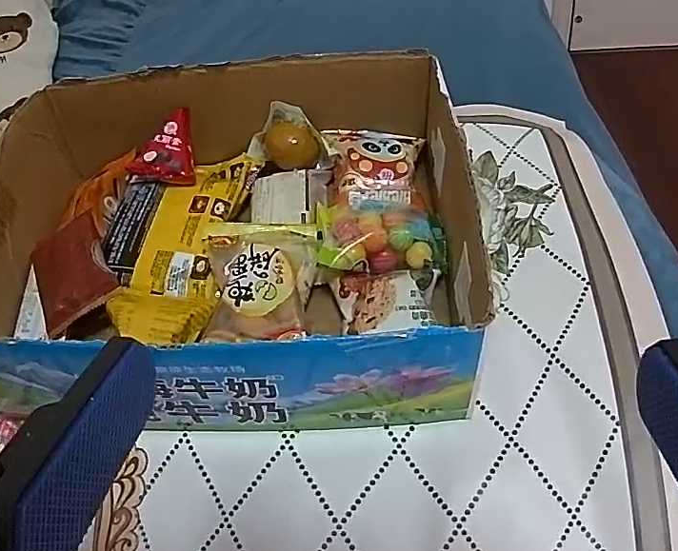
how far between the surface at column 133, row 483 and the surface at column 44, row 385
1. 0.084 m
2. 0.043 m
1
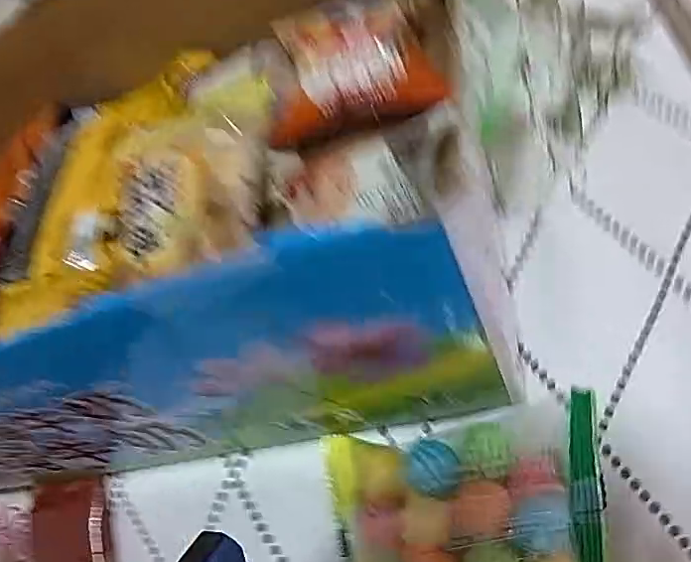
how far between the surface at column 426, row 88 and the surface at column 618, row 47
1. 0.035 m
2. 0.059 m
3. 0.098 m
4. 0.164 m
3
